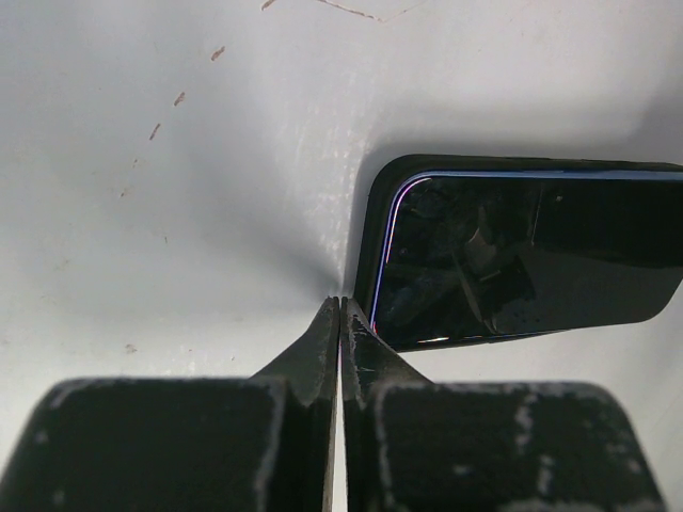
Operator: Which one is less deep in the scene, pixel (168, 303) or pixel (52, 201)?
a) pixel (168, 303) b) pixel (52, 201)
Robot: b
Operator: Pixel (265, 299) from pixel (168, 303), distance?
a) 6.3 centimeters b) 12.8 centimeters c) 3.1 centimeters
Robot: c
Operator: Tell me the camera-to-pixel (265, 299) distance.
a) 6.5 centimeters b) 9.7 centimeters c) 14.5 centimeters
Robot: c
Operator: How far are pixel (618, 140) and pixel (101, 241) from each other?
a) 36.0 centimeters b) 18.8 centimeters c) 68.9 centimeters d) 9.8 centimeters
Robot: b
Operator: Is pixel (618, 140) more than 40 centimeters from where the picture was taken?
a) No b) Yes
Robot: a
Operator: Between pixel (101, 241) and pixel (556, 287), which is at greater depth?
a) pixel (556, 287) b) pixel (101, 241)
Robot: a
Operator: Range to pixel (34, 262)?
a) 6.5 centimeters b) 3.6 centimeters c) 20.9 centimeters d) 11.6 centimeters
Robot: d
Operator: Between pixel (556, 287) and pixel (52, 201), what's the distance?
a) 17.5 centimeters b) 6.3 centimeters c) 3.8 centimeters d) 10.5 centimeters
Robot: a
